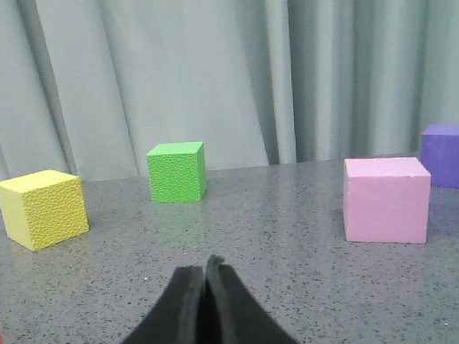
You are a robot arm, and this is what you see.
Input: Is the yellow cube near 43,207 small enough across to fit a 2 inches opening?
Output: no
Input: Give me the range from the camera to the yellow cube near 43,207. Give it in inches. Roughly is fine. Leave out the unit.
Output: 16
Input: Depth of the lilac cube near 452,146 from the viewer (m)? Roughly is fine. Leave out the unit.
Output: 0.48
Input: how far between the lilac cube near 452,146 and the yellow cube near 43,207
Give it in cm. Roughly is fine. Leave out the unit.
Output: 43
